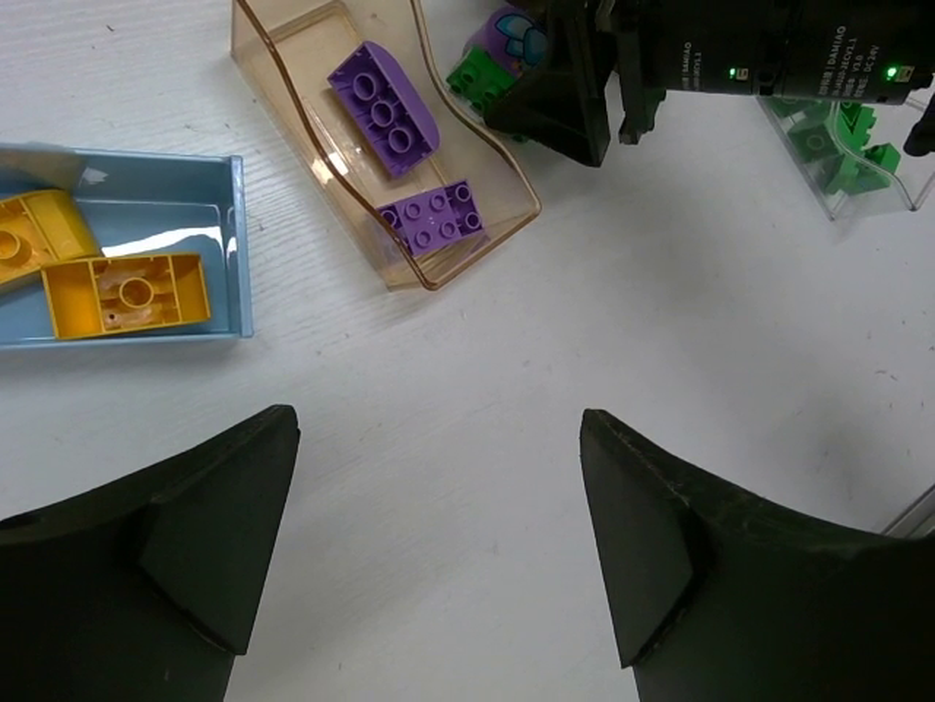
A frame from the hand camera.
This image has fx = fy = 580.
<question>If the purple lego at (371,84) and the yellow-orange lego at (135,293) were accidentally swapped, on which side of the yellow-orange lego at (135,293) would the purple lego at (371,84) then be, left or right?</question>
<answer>Left</answer>
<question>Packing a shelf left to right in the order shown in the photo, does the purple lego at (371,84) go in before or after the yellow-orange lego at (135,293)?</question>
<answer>After</answer>
